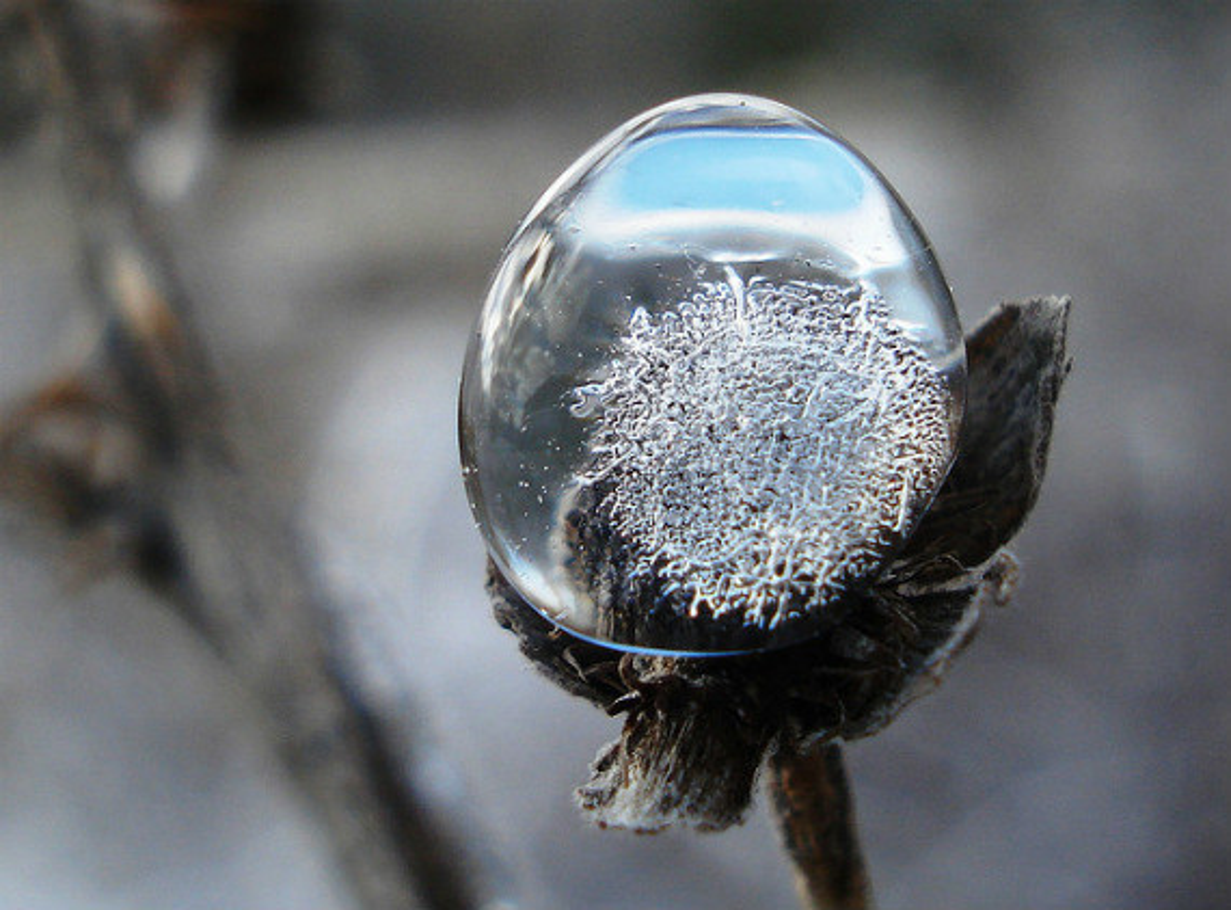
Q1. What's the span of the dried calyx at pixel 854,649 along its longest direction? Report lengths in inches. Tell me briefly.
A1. At its longest, the dried calyx at pixel 854,649 measures roughly 0.7 inches.

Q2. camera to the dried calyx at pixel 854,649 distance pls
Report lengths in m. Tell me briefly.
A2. The dried calyx at pixel 854,649 sits 0.051 meters from the camera.

